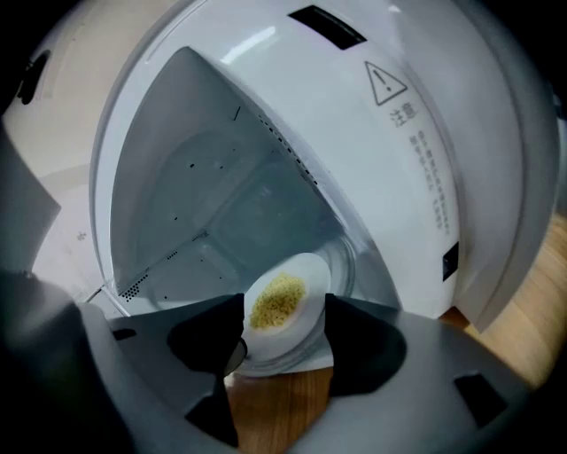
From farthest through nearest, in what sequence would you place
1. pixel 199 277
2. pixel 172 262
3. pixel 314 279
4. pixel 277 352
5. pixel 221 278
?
pixel 221 278 → pixel 199 277 → pixel 172 262 → pixel 314 279 → pixel 277 352

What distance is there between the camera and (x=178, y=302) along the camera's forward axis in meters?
0.194

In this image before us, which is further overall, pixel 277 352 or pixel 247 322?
pixel 247 322

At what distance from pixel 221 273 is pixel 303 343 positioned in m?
0.285

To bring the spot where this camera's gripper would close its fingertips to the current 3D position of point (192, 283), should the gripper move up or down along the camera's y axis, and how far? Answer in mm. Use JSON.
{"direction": "down", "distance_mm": 62}

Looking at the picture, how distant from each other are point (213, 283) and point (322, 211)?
12.07 inches

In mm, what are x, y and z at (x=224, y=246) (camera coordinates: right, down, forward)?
(-160, 43, 348)

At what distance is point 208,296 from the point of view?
26.1cm

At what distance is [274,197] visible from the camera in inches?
11.45

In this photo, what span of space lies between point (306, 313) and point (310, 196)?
226 mm

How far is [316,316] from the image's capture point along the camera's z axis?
0.112 metres

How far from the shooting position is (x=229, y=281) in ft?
1.053

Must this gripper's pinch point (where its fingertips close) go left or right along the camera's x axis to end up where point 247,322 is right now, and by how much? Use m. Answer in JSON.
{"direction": "left", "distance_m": 0.042}

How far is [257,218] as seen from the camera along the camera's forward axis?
1.027 ft

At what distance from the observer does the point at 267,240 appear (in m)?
0.332

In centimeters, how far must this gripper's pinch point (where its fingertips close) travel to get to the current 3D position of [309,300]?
4.9

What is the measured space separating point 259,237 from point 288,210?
100 millimetres

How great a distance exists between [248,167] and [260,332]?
261 millimetres

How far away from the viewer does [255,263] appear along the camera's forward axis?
35.7 cm

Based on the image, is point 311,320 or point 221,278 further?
point 221,278

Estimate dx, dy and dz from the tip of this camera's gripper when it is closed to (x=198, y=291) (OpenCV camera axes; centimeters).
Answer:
(-17.6, 8.0, 14.2)

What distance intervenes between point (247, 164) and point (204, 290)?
282mm

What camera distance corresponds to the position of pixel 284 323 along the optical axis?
5.00 inches

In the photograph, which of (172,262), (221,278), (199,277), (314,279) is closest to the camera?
(314,279)

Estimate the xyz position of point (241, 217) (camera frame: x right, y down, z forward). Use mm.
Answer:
(-100, -30, 314)

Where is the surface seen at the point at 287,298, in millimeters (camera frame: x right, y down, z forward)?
(6, 85, 156)

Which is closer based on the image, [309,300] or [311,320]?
[311,320]
